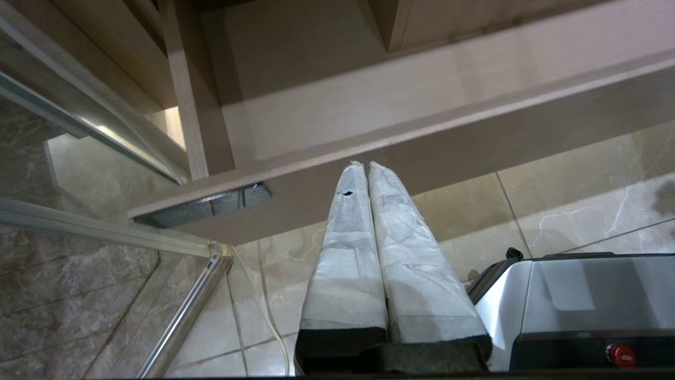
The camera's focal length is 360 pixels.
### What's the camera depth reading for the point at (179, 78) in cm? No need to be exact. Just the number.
36

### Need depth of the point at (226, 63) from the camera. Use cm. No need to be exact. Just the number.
50

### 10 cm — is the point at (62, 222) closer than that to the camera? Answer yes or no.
no

